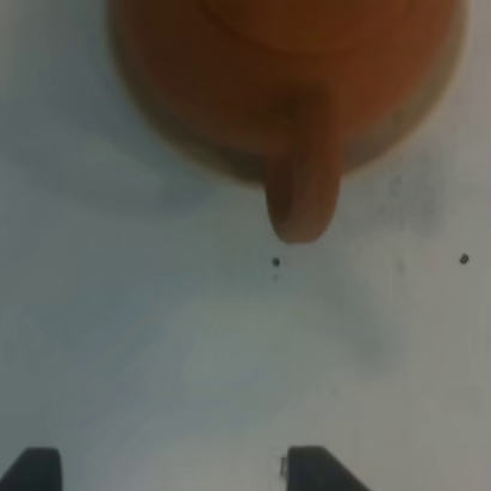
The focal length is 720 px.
Query: Does the teapot at (285, 61) appear on the left or right relative to the tool tip? Format: JSON
Result: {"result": "right"}
Query: what's the forward distance to the teapot at (285, 61) from the fingertips along the gripper's pointing direction
[centimetres] A rough figure will do. Format: JSON
Result: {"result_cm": 8}
Query: Looking through the wrist camera, do I go up or down to face the teapot at (285, 61) head-on? Format: JSON
Result: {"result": "up"}
